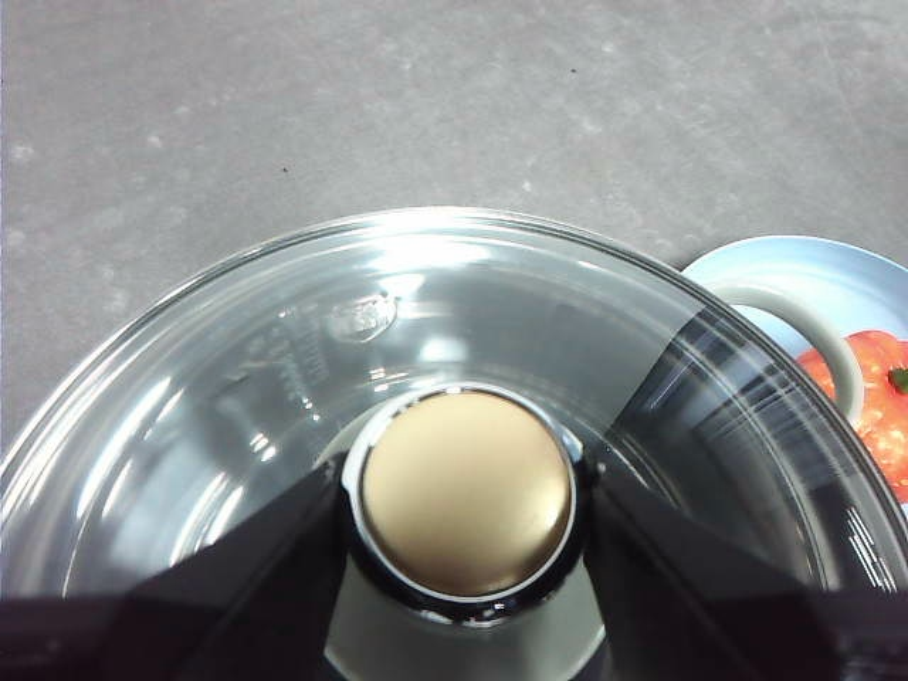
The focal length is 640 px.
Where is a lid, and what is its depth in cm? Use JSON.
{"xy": [229, 390], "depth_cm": 21.8}
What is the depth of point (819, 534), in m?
0.180
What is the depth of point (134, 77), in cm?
45.0
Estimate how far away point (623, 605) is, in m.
0.099
